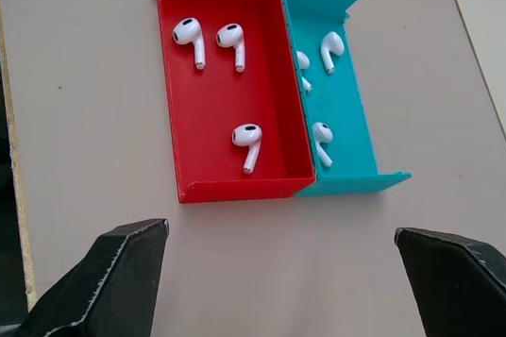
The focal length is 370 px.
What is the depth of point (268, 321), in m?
0.214
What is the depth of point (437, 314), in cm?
8.4
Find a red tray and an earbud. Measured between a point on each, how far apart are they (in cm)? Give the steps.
Red tray: pixel (215, 99), depth ≈ 23.6 cm
Earbud: pixel (188, 30), depth ≈ 22.9 cm
Offset in the image plane ≈ 4.4 cm
Depth offset = 23.6 − 22.9 = 0.7 cm
Total distance = √(offset in the image plane² + depth offset²) = √(4.4² + 0.7²) = 4.5 cm
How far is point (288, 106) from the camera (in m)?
0.236
